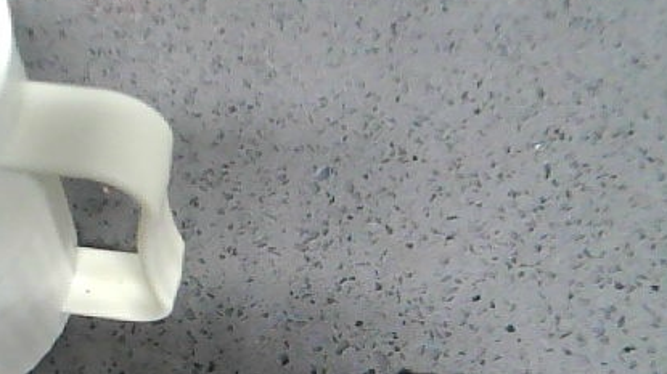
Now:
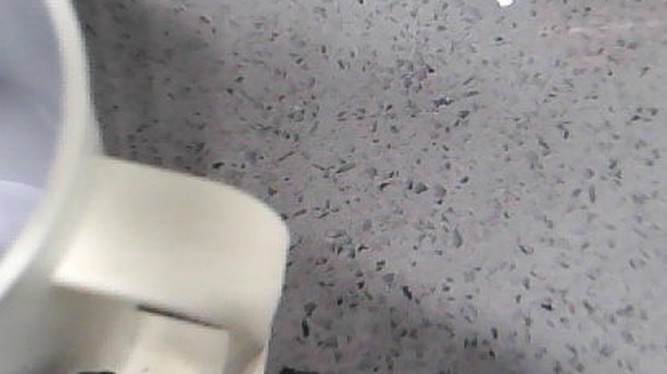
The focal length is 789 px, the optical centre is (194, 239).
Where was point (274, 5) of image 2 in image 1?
out of view
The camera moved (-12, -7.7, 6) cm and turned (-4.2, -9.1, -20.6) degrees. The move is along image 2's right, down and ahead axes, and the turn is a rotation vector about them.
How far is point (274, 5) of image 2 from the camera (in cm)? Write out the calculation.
Same point in image 1: out of view, so can't triangulate
Depth ~ 22.1 cm
